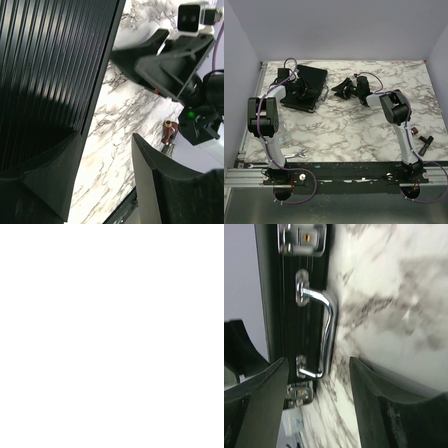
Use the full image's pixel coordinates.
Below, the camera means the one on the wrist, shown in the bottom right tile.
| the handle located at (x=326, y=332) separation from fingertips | 5cm. |
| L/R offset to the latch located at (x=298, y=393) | Left by 4cm. |
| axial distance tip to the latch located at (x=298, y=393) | 3cm. |
